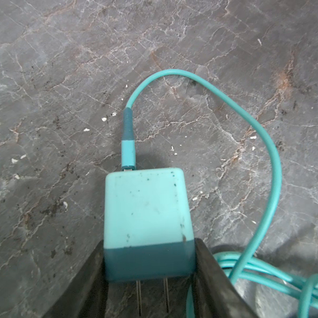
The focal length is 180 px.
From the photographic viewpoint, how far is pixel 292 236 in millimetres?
111

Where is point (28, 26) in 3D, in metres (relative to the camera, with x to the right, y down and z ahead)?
(-0.104, -0.099, 0.132)

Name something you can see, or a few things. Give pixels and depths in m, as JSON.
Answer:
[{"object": "plug", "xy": [146, 215], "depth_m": 0.081}]

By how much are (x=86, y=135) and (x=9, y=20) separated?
0.378 ft

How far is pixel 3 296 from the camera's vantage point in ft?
0.305

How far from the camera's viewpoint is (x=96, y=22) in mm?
137

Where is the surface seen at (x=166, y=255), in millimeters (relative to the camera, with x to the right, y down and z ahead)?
(3, 38, 78)

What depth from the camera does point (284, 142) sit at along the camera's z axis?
0.408 feet

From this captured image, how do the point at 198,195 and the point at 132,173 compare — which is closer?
the point at 132,173

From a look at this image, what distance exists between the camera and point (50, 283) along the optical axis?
0.096 m

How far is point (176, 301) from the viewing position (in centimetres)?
9.9

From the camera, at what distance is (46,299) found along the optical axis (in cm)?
9.4

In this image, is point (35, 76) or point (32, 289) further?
point (35, 76)

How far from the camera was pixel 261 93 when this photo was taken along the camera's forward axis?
0.132m

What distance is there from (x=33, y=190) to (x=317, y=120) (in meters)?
0.196

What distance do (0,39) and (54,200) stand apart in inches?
4.98

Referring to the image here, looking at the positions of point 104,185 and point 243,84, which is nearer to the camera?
point 104,185

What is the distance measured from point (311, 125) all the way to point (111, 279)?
155mm
